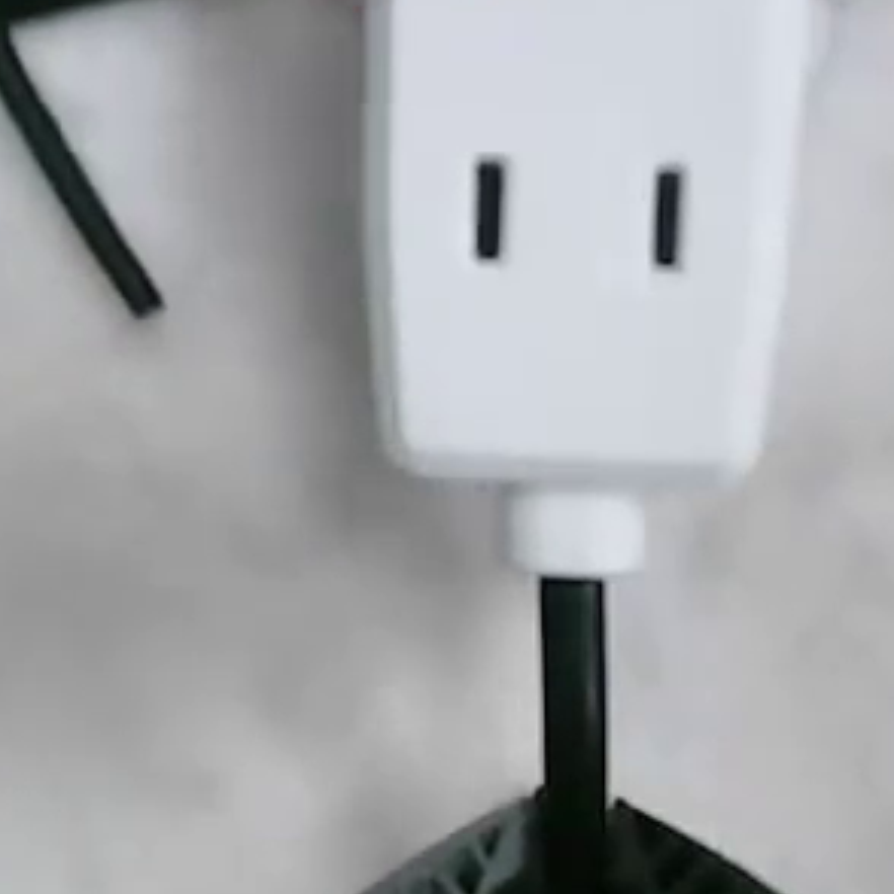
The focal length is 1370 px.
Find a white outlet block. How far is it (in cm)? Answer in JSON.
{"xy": [579, 165], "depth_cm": 9.7}
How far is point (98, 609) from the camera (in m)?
0.146
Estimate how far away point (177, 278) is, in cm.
12.9
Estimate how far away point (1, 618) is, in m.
0.147
